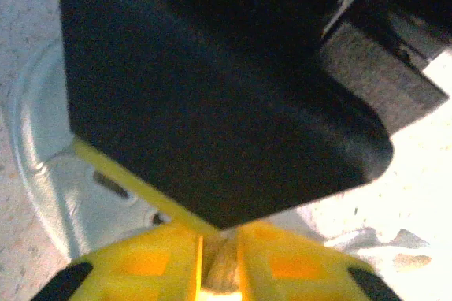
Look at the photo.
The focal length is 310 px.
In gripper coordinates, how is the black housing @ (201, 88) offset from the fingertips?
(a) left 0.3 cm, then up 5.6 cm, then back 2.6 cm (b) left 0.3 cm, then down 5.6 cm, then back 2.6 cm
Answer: a
